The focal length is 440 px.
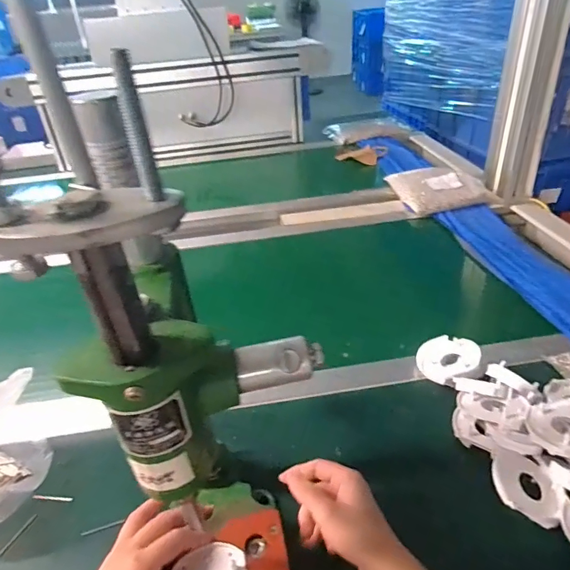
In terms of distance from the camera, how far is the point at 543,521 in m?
0.390

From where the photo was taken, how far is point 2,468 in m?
0.490

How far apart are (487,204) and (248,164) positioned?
78.0 centimetres

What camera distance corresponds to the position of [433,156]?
1.424 m

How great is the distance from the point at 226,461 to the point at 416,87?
1.859 m

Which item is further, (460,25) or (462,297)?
(460,25)

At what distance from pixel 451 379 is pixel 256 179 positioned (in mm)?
1117

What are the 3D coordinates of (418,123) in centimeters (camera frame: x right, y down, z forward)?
(57.9, -70.3, 189.7)

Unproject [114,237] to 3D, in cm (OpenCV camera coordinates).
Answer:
(-6.1, -1.7, 15.7)

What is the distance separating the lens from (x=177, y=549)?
1.051 ft

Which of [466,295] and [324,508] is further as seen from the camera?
[466,295]

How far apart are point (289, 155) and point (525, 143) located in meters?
0.779

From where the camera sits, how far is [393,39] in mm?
2001

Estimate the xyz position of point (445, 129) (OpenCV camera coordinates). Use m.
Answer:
(0.625, -0.603, 1.699)

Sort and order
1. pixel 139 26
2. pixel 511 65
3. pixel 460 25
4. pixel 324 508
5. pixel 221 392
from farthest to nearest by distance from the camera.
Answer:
pixel 460 25
pixel 139 26
pixel 511 65
pixel 324 508
pixel 221 392

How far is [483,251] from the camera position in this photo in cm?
80.3

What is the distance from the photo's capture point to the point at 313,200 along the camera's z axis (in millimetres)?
1133

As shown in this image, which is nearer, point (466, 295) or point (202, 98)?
point (466, 295)

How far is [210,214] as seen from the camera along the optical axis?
104.5 centimetres

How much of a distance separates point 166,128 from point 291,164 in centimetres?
43.5

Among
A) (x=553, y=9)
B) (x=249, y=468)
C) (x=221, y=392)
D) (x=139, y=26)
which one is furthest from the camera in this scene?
(x=139, y=26)

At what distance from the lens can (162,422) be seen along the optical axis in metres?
0.213

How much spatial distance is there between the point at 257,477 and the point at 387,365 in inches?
9.36
